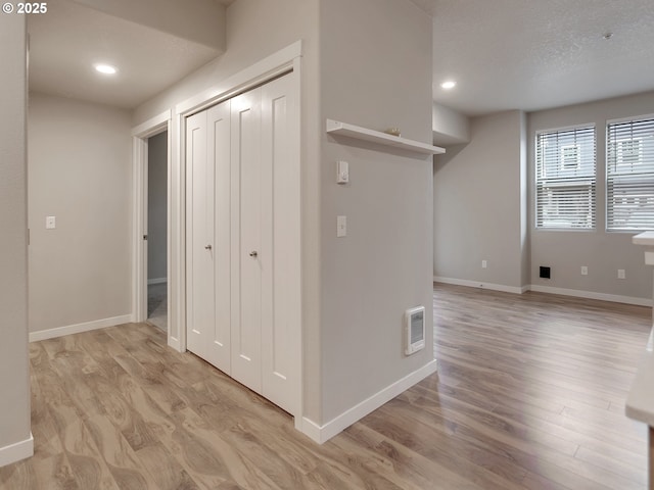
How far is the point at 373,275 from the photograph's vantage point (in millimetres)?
2229

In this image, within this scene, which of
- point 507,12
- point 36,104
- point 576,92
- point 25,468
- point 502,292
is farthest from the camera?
point 502,292

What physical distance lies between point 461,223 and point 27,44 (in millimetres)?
5629

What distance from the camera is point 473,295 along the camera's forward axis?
5324mm

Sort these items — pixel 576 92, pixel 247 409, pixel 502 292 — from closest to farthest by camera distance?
pixel 247 409, pixel 576 92, pixel 502 292

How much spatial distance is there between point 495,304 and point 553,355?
1.76m

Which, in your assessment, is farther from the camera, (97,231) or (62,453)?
(97,231)

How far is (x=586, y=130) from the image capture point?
5059 mm

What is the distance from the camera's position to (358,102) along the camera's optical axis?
2.09 m

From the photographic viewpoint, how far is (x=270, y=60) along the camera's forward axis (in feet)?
7.10

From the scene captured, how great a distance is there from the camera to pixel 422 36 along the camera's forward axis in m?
2.59

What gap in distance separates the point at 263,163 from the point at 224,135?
1.93ft

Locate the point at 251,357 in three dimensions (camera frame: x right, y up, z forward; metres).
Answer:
(-0.50, -0.75, 2.47)

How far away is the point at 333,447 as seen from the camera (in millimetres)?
1870

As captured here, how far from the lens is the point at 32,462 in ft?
5.81

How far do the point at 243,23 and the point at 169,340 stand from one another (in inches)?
105

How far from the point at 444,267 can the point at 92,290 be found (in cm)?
509

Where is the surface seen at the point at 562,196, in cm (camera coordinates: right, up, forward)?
(335, 69, 531)

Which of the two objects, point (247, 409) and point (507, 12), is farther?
point (507, 12)

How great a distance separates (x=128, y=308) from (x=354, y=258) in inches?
125

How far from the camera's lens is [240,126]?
8.29 ft

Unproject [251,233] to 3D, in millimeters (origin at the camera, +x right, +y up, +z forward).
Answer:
(-493, 77, 2451)
